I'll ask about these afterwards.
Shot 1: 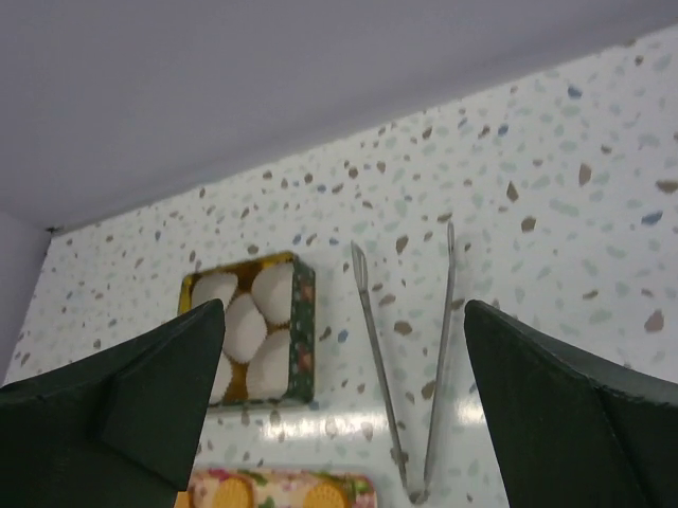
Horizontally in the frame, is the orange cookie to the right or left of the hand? Left.
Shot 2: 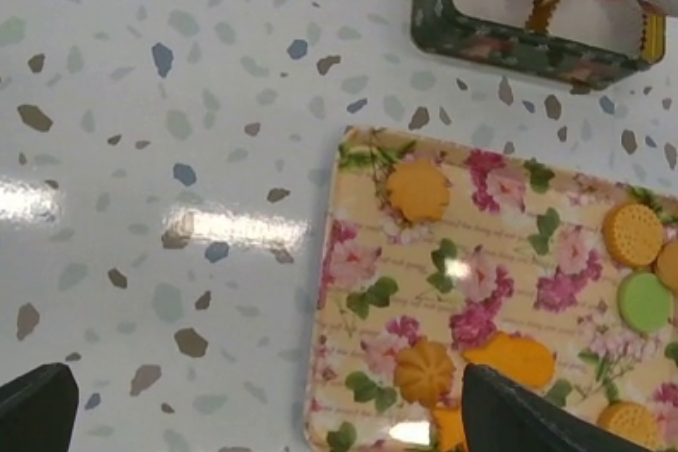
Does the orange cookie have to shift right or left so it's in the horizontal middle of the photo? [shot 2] Left.
